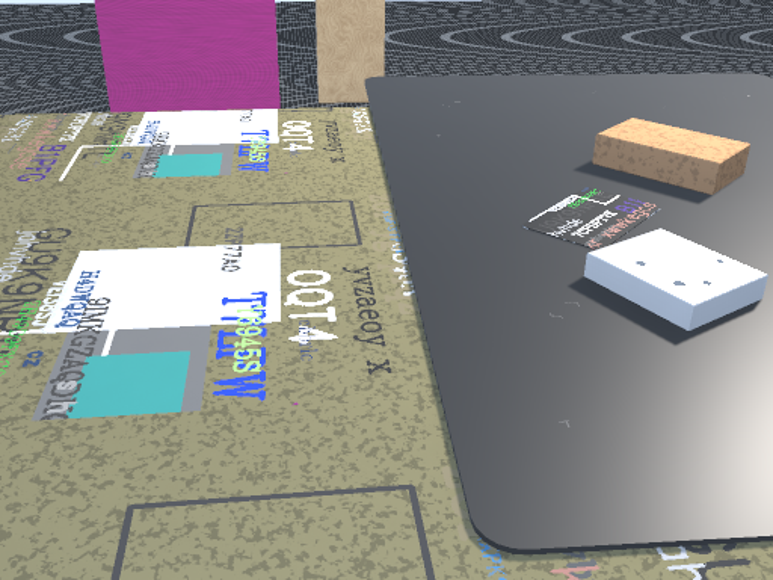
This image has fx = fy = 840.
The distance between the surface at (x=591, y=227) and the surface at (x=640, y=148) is 11 centimeters.
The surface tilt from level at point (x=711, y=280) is 2 degrees.
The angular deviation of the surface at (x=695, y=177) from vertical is 0 degrees.
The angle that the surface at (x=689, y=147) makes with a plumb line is 89 degrees.
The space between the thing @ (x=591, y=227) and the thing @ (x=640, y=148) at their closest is 4 centimeters.
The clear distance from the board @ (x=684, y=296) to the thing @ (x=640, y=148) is 11 centimeters.
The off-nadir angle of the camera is 62 degrees.
